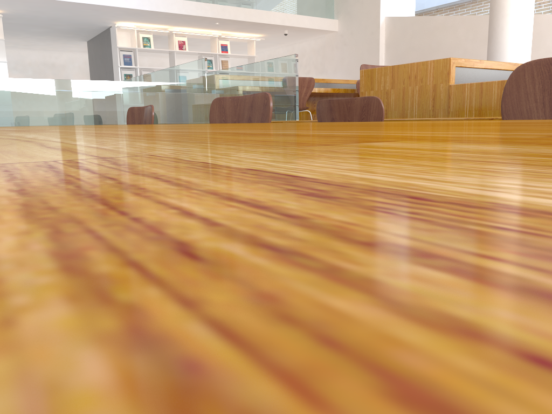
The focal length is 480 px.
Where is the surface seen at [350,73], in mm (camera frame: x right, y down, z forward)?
(1456, -2631, 9389)

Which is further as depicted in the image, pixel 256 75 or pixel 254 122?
pixel 256 75

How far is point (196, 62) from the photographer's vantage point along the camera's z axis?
516cm

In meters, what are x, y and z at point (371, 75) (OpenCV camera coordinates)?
(0.67, -0.91, 3.32)

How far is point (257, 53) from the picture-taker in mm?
12281

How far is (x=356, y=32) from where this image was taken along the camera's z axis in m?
9.13

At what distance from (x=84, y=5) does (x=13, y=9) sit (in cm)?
115

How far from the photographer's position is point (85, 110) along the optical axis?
2791 millimetres

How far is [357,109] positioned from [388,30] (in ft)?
24.7

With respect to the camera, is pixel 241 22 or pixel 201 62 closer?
pixel 201 62

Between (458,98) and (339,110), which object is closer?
(339,110)

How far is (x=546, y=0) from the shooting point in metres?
6.56

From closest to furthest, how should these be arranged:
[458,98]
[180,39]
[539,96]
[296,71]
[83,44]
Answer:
[539,96]
[458,98]
[296,71]
[180,39]
[83,44]

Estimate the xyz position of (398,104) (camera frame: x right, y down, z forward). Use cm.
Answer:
(81, -68, 315)

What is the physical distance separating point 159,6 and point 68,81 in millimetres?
1862

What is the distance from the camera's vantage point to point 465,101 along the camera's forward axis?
273 centimetres

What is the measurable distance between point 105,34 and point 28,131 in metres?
9.66

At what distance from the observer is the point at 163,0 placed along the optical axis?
7.55m

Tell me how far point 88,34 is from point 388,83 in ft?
26.3

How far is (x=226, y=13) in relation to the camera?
26.8ft

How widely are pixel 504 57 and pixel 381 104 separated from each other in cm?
399

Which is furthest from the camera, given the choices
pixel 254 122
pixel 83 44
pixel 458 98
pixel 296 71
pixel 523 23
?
pixel 83 44

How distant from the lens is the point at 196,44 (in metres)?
10.8
